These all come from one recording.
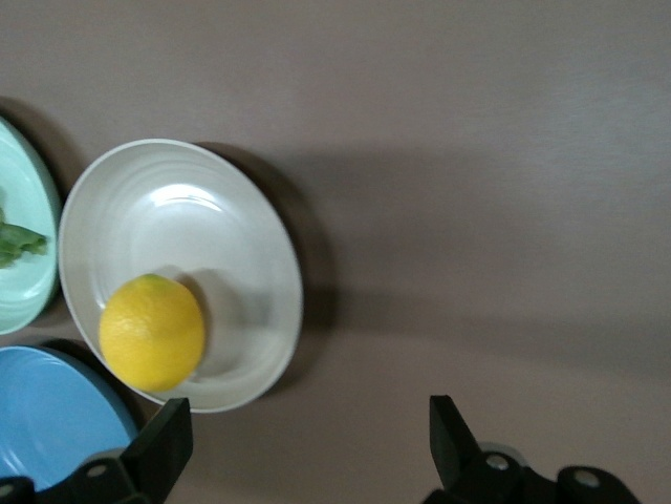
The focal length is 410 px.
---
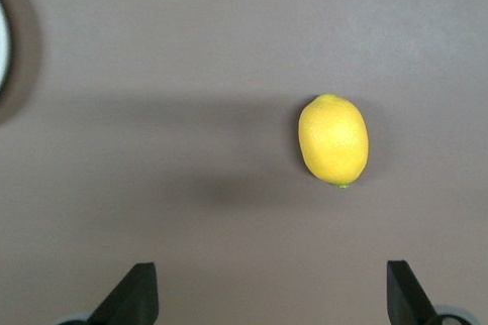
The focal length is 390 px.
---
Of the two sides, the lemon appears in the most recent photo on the right.
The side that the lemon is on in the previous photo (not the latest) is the left.
